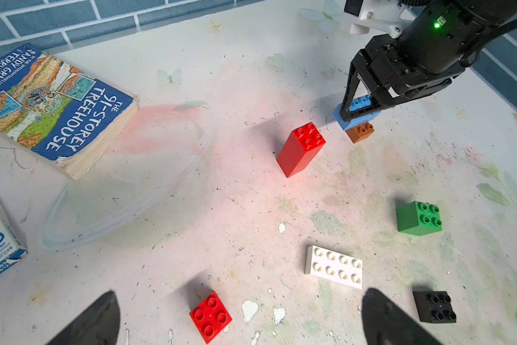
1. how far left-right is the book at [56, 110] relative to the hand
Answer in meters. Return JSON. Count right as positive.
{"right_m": -0.245}
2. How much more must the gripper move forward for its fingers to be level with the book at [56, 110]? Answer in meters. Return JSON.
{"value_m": 0.255}
